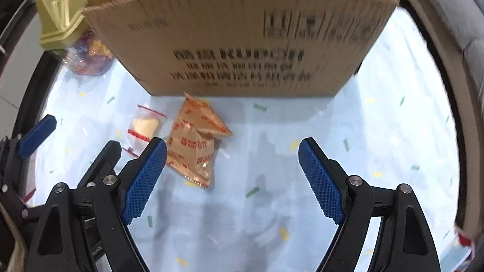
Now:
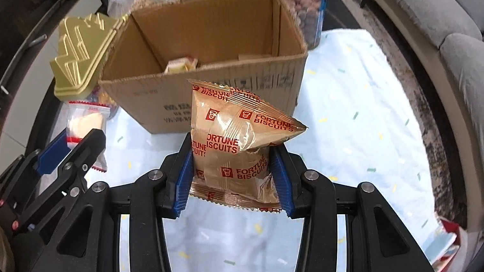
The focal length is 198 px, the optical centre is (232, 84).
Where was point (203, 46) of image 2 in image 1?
out of view
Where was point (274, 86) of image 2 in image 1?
[347, 38]
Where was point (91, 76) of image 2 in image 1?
[83, 19]
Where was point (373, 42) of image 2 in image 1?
[414, 26]
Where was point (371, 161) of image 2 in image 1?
[415, 157]
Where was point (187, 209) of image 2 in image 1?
[194, 202]
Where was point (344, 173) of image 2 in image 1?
[390, 168]
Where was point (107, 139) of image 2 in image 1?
[96, 101]
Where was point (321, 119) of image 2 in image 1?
[369, 99]
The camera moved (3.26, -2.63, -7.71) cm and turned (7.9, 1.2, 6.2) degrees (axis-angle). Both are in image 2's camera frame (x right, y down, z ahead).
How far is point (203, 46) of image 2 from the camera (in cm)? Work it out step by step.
Same point in image 1: out of view, so can't triangulate
Estimated depth ≈ 34.7 cm
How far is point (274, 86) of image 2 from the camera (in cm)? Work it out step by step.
Same point in image 1: (347, 38)
Lens distortion: too large to triangulate
Estimated depth ≈ 20.6 cm
